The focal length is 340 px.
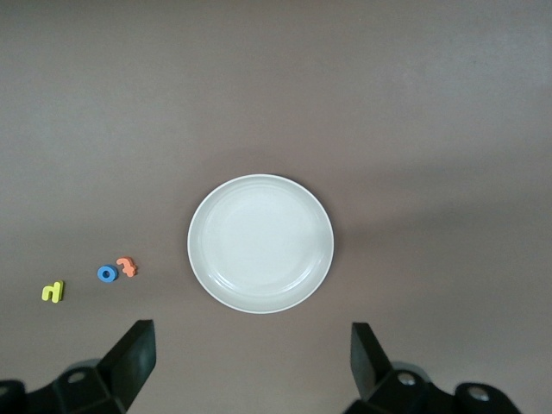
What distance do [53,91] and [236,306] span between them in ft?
1.24

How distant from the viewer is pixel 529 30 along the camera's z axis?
426 millimetres

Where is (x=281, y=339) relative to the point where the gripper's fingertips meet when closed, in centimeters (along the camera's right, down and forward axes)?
(1.6, 14.1, 34.5)

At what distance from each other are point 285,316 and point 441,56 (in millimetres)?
419

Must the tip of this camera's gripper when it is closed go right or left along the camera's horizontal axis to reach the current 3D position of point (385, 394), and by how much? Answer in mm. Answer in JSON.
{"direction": "right", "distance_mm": 42}

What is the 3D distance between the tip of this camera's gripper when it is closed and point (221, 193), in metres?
0.30

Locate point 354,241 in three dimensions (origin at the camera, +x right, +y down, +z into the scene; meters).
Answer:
(0.110, 0.047, 0.479)

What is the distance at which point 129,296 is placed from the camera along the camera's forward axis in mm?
492

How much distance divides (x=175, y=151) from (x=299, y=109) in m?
0.17

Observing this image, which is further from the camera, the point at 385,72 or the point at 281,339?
the point at 281,339

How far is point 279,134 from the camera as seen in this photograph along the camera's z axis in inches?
17.60

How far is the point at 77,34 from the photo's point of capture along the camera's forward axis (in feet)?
1.37

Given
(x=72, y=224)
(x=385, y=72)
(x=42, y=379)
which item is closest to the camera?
(x=385, y=72)

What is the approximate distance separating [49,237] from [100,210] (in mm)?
86

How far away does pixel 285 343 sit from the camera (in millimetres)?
510

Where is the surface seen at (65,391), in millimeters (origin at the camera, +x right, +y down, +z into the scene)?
(-64, 55, 99)

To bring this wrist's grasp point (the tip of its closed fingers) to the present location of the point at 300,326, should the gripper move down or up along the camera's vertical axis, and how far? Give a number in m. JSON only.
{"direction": "down", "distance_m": 0.119}

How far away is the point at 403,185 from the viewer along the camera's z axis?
46.3cm

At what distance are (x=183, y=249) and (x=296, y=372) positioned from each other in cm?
26.0

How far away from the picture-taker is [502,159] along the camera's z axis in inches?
18.02

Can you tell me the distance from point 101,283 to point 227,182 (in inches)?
9.75

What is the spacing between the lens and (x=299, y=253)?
1.564ft

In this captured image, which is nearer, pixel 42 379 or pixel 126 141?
pixel 126 141

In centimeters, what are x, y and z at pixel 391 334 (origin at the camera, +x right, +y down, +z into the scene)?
(17.3, 19.3, 50.9)

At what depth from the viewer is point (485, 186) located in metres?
0.47

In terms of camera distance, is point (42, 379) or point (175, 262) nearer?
point (175, 262)

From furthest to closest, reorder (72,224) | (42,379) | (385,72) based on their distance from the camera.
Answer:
1. (42,379)
2. (72,224)
3. (385,72)
